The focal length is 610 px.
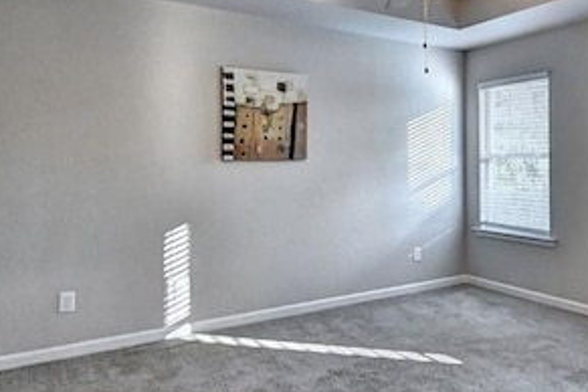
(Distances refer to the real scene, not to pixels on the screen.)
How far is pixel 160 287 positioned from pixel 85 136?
45.2 inches

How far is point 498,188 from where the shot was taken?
5.57 m

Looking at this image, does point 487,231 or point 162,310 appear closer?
point 162,310

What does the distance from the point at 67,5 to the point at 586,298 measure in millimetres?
4292

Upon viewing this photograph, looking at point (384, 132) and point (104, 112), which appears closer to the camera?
point (104, 112)

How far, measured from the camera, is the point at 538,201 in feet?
16.7

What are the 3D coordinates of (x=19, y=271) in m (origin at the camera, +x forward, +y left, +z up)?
(4.16, 1.63, -0.44)

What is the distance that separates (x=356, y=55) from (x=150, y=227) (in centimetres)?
218

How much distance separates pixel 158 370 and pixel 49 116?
1.72 m

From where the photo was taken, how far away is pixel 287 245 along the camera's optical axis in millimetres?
5043

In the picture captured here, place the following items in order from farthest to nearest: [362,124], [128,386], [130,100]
[362,124] > [130,100] > [128,386]

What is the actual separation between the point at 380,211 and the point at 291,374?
2.10 meters

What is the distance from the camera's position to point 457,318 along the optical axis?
4710 millimetres

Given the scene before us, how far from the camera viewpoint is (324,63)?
200 inches

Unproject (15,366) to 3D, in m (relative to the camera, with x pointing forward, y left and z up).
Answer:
(4.13, 1.62, -1.00)

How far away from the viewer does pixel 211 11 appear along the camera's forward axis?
15.1 ft

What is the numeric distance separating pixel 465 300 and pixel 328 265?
4.09ft

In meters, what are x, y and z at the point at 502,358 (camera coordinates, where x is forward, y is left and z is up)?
(3.75, -1.32, -1.02)

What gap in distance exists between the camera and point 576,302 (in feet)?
15.4

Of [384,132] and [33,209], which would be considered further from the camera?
[384,132]

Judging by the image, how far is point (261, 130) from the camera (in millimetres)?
4831

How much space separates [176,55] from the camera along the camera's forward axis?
14.8 feet

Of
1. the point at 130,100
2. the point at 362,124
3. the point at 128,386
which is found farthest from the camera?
the point at 362,124
